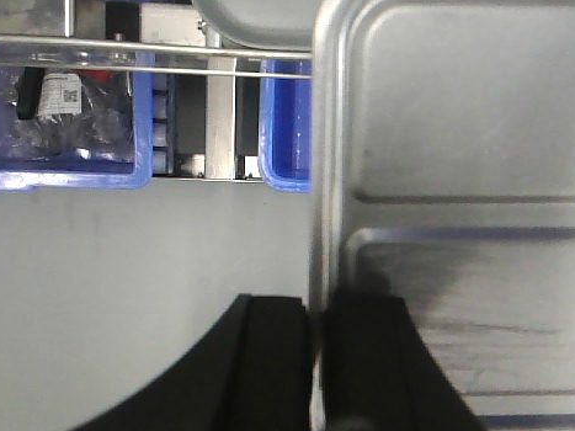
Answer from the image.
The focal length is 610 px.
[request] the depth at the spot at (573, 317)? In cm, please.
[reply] Approximately 13.4 cm.
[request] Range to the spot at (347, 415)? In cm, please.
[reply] Approximately 7.9 cm.
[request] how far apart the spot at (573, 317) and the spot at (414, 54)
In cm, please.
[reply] Approximately 6.8 cm.
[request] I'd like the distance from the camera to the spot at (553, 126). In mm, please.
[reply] Approximately 123 mm.
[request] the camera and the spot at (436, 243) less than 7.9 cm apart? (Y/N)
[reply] N.
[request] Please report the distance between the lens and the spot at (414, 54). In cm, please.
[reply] Approximately 11.8 cm.
